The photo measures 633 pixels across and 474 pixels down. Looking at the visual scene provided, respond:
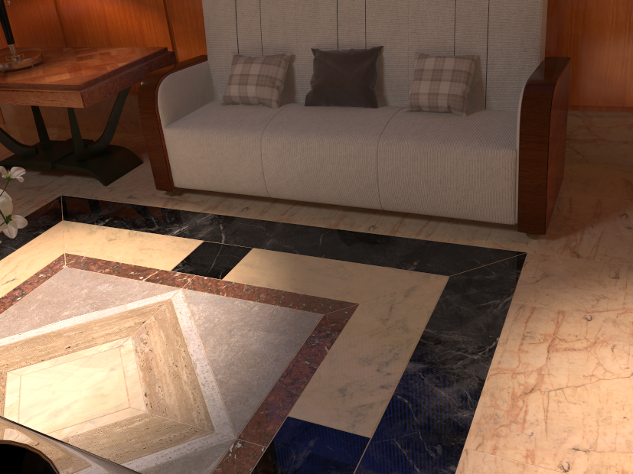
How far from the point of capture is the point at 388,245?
8.73ft

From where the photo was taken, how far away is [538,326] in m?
2.13

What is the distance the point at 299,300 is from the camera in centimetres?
239

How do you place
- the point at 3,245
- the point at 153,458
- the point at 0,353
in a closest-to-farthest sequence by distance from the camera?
the point at 153,458, the point at 0,353, the point at 3,245

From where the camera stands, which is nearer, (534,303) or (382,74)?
(534,303)

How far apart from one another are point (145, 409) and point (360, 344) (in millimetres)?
672

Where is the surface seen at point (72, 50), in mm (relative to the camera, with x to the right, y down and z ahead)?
(-1364, -1039, 3691)

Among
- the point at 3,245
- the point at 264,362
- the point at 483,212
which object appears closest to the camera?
the point at 264,362

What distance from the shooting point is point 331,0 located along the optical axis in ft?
9.55

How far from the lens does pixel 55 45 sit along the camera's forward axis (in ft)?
13.3

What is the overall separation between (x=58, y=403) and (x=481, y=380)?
4.06 ft

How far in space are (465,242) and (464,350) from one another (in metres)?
0.65

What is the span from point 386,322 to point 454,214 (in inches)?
25.1

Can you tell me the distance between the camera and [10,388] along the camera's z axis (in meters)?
2.12

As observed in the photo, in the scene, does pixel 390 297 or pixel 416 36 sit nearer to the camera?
pixel 390 297

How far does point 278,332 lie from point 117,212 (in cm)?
132

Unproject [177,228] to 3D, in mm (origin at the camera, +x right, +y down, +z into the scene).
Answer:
(-610, -39, 2975)

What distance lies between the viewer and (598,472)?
1.64m

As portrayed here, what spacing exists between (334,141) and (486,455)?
4.63 feet

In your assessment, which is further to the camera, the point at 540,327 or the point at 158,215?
the point at 158,215

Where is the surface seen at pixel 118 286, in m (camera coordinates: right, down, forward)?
(-0.76, 0.19, 2.60)

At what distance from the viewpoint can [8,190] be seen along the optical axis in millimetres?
3572

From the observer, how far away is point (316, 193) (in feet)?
9.41
